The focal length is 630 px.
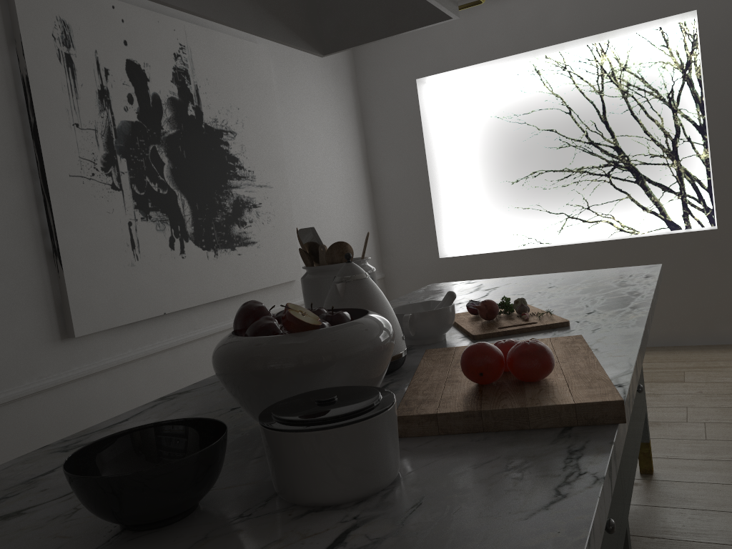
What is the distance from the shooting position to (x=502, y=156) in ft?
15.2

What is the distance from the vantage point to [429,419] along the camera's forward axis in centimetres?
83

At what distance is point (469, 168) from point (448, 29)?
100 cm

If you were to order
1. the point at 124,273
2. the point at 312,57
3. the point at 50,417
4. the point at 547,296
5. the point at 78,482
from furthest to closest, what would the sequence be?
the point at 312,57
the point at 124,273
the point at 50,417
the point at 547,296
the point at 78,482

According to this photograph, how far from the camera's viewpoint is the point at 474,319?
1.58 meters

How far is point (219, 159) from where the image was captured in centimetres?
311

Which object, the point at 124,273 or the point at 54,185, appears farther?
the point at 124,273

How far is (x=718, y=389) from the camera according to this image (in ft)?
9.81

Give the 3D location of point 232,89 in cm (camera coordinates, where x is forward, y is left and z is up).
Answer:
(325, 68, 95)

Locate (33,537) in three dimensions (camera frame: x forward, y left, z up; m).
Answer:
(0.69, 0.36, -0.29)

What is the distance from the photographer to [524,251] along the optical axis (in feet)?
13.9

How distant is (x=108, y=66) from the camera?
8.35 ft

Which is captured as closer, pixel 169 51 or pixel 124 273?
pixel 124 273

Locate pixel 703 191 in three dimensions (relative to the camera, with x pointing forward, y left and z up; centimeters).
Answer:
(408, -217, 53)

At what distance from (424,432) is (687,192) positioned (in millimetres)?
3926

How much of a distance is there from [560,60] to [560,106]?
0.31 meters

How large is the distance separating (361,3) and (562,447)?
134 centimetres

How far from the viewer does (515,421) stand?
0.81 meters

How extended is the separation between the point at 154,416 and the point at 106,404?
1.48 meters

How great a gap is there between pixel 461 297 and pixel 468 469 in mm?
1401

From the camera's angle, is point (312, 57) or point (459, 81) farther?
point (459, 81)

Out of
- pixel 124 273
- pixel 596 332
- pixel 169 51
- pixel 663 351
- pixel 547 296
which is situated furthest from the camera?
pixel 663 351

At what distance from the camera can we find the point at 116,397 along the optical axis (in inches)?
98.2
